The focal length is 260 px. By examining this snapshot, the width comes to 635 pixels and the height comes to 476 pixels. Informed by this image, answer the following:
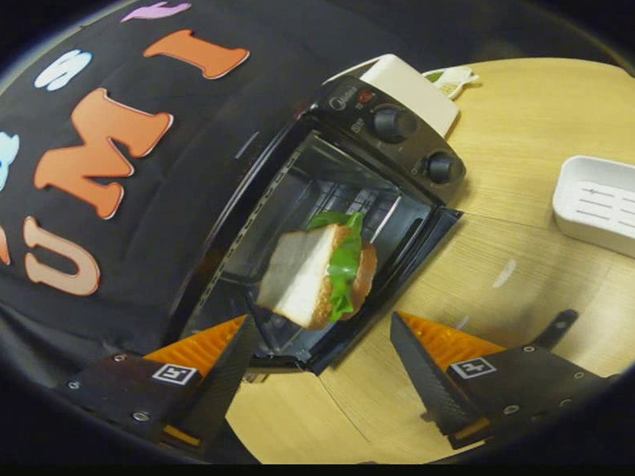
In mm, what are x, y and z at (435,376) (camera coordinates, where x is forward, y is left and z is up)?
(80, -45, -61)

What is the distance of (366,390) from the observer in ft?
0.769

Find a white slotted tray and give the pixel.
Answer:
(628, 209)

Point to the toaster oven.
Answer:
(354, 170)

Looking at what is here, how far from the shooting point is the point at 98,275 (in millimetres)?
538

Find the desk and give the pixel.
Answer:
(565, 113)

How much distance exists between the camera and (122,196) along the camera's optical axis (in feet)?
1.657

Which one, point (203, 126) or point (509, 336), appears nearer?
point (509, 336)

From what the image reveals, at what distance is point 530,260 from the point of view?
0.543ft

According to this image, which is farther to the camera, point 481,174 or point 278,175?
point 481,174

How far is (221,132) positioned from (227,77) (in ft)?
0.538

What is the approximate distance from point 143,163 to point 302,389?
61.5 cm

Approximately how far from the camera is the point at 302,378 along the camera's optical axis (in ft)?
1.047

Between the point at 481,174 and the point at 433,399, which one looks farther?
the point at 481,174

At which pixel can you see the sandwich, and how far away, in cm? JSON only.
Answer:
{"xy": [318, 271], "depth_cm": 21.6}

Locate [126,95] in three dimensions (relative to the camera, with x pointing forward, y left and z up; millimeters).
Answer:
(406, 456, 380)

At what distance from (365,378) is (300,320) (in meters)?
0.122

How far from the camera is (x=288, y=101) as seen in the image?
57.6cm

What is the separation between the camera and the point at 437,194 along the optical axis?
0.232 m

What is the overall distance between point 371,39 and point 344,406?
97.1cm

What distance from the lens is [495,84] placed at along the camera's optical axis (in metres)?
0.251
